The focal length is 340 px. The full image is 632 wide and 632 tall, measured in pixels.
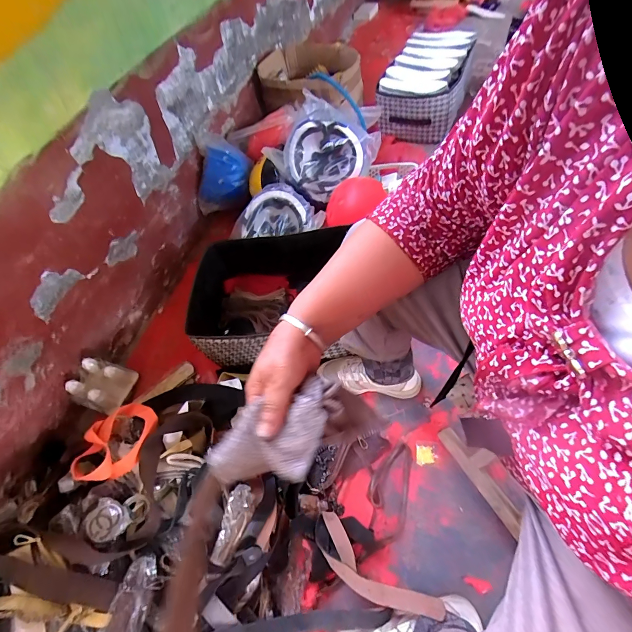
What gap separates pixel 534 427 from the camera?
0.807 feet

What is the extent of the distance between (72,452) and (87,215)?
0.569 meters

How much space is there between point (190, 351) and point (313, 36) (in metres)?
1.606

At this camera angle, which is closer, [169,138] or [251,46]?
[169,138]

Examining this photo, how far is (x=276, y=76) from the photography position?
127.1 cm

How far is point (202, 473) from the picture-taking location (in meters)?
0.619

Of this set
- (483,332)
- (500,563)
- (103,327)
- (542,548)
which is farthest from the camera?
(103,327)

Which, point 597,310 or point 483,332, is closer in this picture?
point 597,310

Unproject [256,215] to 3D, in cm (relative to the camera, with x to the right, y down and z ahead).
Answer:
(-18.3, -30.9, 102.4)

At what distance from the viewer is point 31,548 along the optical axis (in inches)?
22.80

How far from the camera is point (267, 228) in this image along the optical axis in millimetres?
1055

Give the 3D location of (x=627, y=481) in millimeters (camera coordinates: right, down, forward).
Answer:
(168, 89, 181)

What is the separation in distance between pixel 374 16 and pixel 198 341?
237.6cm

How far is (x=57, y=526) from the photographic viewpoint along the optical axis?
60.8 centimetres

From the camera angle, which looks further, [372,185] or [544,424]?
[372,185]

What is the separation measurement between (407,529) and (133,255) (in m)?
0.964

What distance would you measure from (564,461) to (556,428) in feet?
0.070

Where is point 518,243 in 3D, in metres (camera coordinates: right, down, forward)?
(0.146, -0.052, 0.242)

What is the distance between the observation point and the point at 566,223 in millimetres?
201

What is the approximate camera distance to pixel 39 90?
0.683 m

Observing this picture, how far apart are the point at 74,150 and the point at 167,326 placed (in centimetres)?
51.9

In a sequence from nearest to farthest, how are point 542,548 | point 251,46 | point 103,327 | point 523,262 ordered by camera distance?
point 523,262
point 542,548
point 103,327
point 251,46

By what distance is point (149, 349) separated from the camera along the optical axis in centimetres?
100.7
